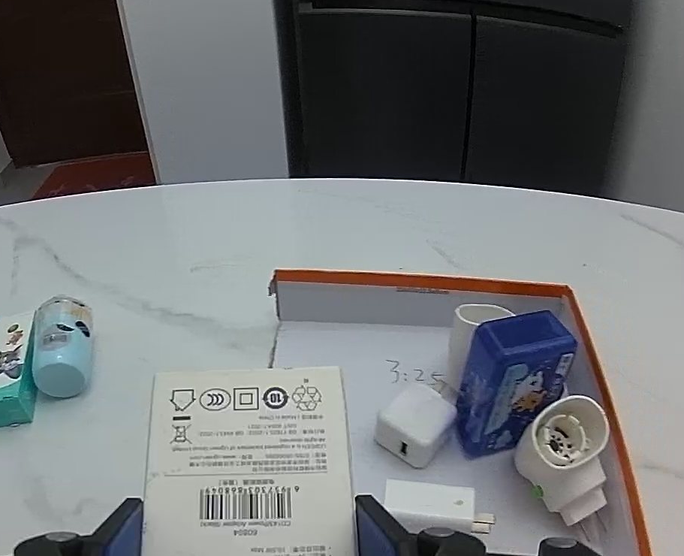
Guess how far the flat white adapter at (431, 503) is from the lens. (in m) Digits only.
0.273
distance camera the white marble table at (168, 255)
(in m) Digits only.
0.519
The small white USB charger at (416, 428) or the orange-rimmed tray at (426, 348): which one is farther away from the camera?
orange-rimmed tray
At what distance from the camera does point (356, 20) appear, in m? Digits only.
1.206
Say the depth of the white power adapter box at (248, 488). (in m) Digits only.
0.127
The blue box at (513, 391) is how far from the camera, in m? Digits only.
0.309
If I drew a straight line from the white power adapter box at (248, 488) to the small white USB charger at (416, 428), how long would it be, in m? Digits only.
0.215
